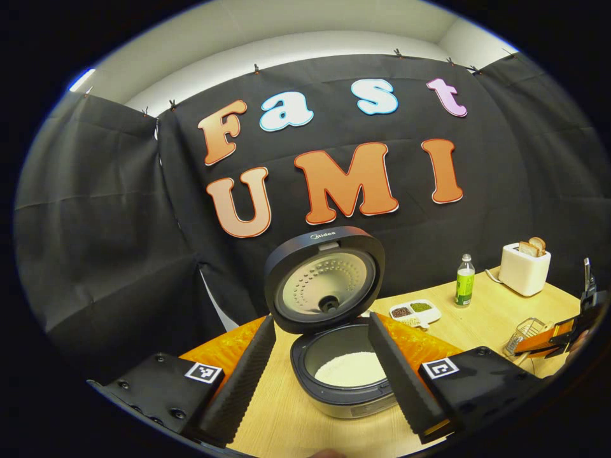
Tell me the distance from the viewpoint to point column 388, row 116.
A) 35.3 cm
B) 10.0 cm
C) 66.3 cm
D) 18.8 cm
C

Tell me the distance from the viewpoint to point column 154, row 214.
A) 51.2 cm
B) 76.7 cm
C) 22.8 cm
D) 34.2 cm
B

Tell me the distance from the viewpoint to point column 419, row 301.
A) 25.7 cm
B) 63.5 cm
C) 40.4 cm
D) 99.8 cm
B

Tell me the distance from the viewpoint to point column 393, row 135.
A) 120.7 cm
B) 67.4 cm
B

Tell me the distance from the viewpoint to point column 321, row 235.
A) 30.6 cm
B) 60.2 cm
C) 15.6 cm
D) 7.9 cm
A

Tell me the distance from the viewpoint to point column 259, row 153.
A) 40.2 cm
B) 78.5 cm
B

